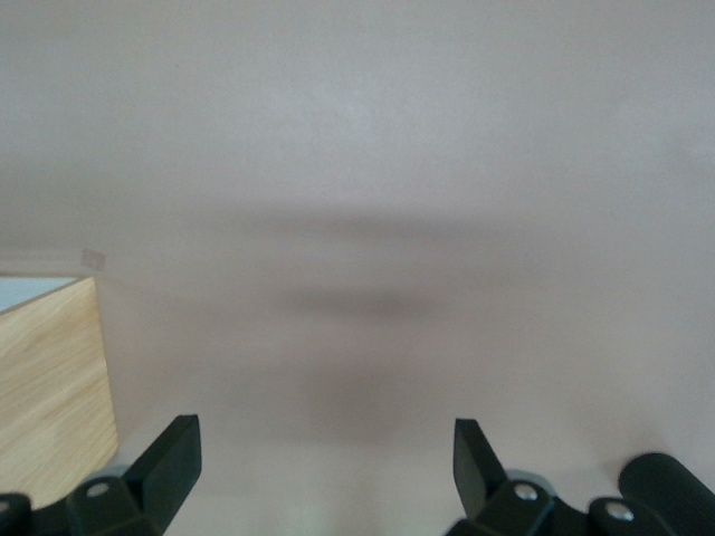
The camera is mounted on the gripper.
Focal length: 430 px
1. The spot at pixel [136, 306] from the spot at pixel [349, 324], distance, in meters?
~0.277 meters
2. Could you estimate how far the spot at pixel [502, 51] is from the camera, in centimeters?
~48.6 centimeters
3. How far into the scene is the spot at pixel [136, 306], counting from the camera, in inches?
~22.0 inches
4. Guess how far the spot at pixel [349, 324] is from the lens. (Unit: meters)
~0.568 meters
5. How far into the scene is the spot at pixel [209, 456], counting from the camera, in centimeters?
~61.8 centimeters
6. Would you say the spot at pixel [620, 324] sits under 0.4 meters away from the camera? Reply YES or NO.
NO
